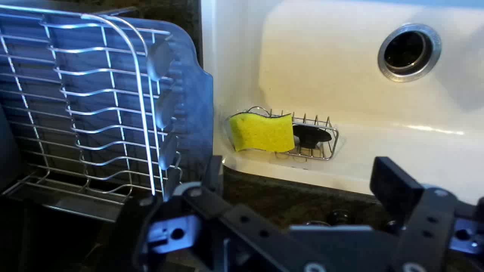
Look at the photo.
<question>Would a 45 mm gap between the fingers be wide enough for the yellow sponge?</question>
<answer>no</answer>
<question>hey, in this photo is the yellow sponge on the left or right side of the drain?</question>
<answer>left</answer>
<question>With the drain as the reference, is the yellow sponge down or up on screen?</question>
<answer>down</answer>
